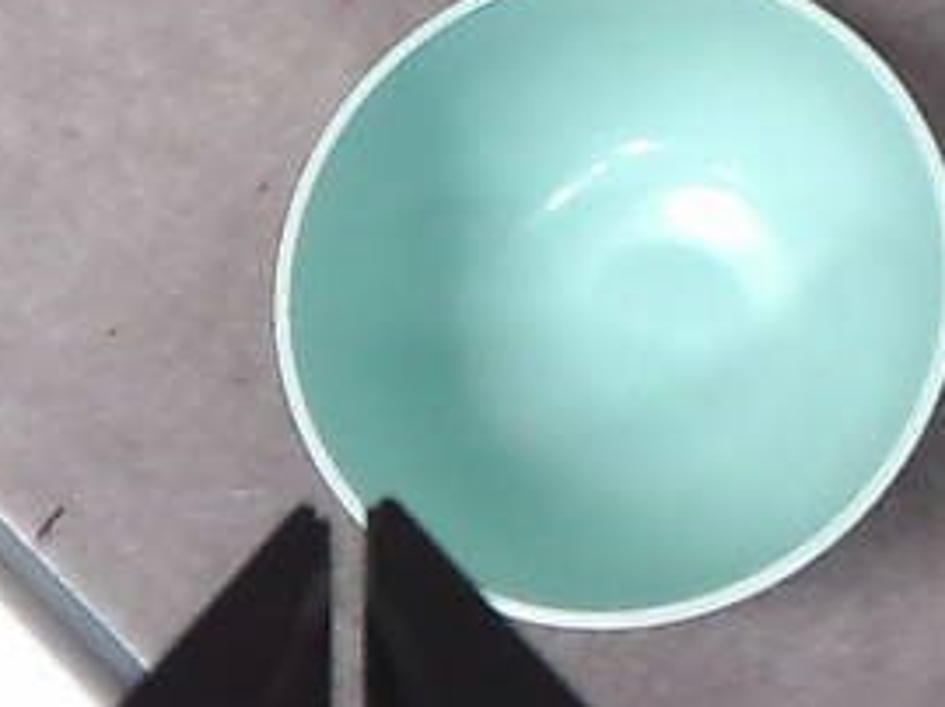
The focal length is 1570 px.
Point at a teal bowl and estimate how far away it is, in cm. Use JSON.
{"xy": [624, 281], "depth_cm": 32.7}
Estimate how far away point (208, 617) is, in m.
0.10
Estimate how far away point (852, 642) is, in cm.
29.2
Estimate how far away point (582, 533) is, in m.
0.29
